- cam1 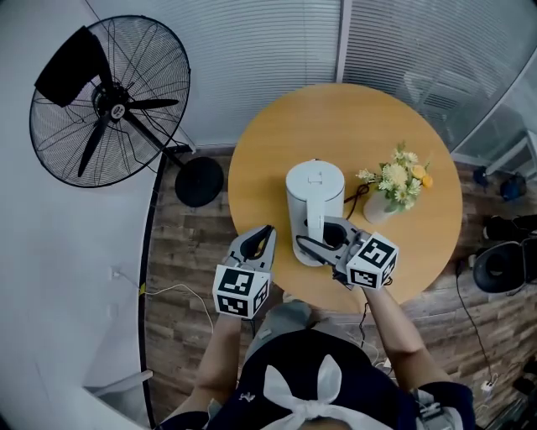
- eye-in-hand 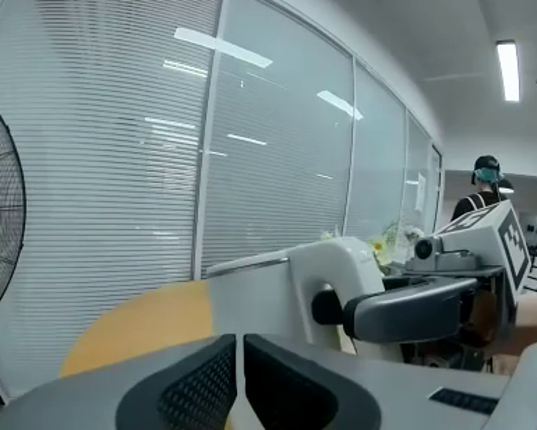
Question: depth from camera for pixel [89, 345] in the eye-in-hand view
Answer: 0.325 m.

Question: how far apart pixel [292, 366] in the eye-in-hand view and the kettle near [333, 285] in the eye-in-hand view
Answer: 0.084 m.

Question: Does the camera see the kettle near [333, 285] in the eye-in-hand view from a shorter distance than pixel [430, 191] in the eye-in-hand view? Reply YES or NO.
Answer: YES.

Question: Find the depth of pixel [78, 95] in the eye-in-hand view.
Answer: 0.545 m.

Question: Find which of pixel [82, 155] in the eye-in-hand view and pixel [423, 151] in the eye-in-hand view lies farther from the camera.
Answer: Pixel [423, 151] in the eye-in-hand view.

